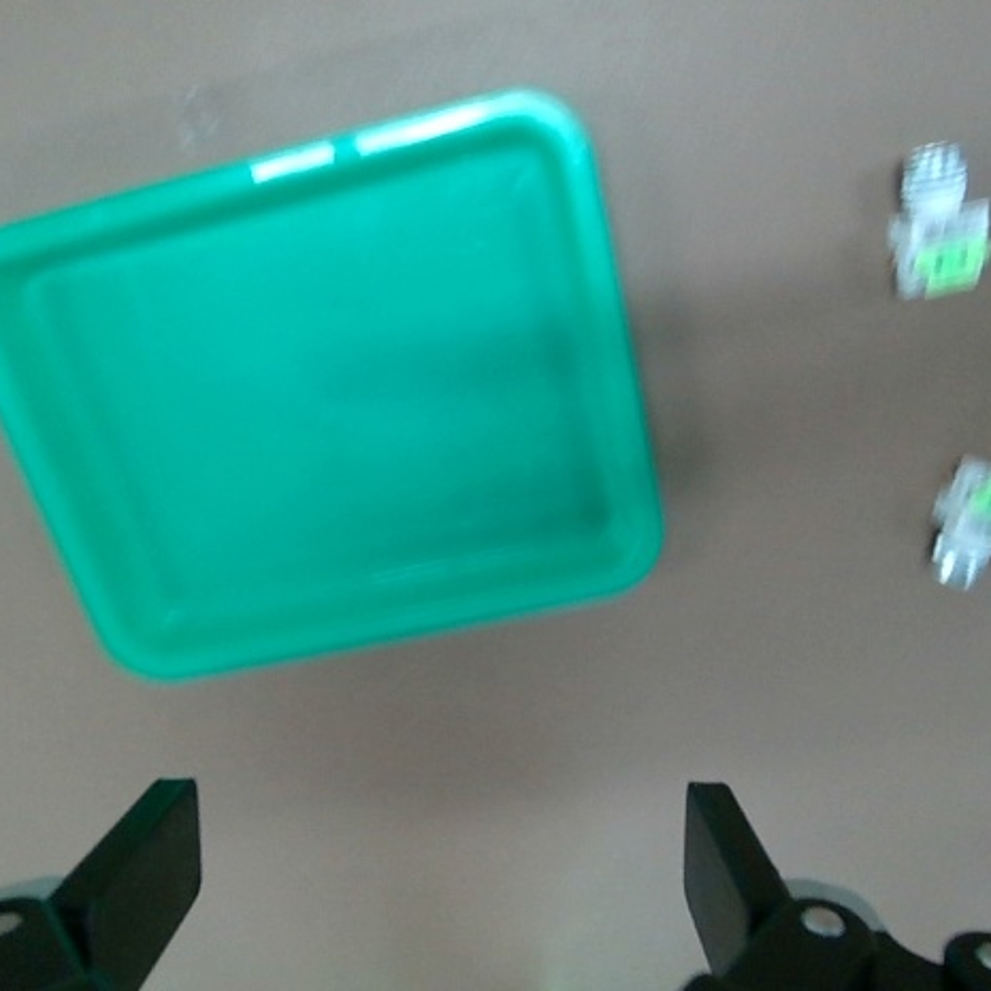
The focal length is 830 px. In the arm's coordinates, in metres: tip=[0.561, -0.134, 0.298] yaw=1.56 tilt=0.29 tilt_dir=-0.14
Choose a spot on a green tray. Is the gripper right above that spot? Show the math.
Green tray: pixel (312, 388)
Going straight down, the gripper lands at: (497, 396)
Error right in the picture ≈ -0.102 m
Error up in the picture ≈ 0.006 m
Picture right, in the arm's axes = (cos(yaw), sin(yaw)) = (cos(1.56), sin(1.56)) = (0.011, 1.000)
Picture up, in the arm's axes = (-sin(yaw), cos(yaw)) = (-1.000, 0.011)
Move = error right × picture right + error up × picture up = -0.102 × (0.011, 1.000) + 0.006 × (-1.000, 0.011) = (-0.007, -0.102) m
Target = tip + move = (0.561, -0.134) + (-0.007, -0.102) = (0.554, -0.236) m
Distance to move = √((-0.007)² + (-0.102)²) = 0.102 m
Lined up (within 0.02 m)? 0.102 ≥ 0.02, so no
